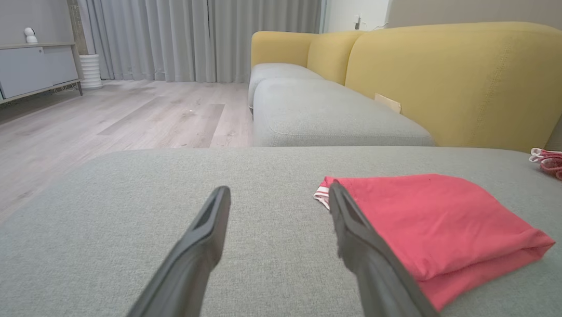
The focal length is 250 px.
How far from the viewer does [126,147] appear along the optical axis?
4.617 feet

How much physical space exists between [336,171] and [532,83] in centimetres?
68.3

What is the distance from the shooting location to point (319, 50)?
2.349 m

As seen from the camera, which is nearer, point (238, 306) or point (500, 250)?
point (238, 306)

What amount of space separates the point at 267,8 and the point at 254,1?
19.5cm

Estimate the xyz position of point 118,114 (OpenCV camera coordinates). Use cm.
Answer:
(-129.6, -35.3, 199.3)

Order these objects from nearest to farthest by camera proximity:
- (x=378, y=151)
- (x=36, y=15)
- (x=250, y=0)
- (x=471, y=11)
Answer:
1. (x=378, y=151)
2. (x=471, y=11)
3. (x=36, y=15)
4. (x=250, y=0)

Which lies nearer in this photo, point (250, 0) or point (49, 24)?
point (49, 24)

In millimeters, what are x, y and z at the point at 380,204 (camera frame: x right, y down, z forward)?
(116, 54, 292)

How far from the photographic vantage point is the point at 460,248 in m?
0.235

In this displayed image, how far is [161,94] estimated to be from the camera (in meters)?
2.741

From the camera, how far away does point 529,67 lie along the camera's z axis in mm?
656

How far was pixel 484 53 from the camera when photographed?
0.704 metres

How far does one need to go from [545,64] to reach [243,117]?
5.733 ft

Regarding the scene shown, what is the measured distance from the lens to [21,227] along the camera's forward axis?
284 millimetres

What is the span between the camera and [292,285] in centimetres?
22.6

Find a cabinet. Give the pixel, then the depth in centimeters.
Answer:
[8, 71], 167.7 centimeters

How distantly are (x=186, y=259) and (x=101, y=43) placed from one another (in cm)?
436.2
